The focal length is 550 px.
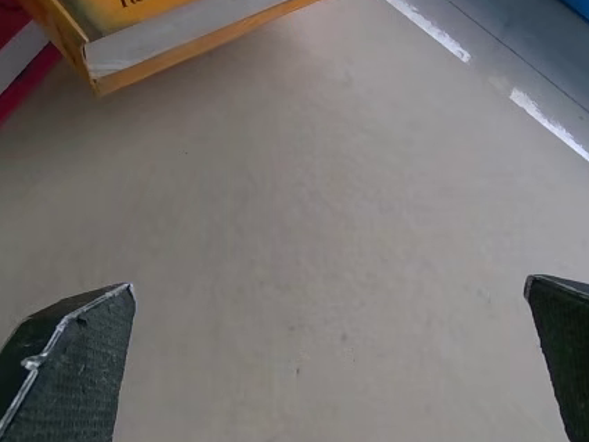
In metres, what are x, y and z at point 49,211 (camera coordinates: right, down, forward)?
(-0.082, -0.003, 0.181)

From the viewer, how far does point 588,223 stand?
0.245 meters

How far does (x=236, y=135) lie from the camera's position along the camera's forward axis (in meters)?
0.216

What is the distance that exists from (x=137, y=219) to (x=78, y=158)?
0.100ft

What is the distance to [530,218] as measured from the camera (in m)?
0.238

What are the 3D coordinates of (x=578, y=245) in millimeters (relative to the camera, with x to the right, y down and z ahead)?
(123, 11, 238)

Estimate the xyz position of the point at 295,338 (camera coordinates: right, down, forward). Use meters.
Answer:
(0.000, 0.040, 0.186)

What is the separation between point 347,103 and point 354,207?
0.164 ft

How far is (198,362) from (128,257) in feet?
0.142

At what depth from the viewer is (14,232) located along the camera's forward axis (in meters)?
0.175

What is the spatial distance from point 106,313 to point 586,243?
8.63 inches

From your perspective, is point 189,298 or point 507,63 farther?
point 507,63

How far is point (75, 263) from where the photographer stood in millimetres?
176

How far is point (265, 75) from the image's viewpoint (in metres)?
0.233

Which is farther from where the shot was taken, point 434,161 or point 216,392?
point 434,161

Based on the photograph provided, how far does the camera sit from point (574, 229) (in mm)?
241

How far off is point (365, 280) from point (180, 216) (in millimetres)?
72

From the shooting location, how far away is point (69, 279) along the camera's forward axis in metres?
0.172

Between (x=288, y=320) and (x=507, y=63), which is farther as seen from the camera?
(x=507, y=63)

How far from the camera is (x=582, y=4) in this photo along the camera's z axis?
11.91 inches

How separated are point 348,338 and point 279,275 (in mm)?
33
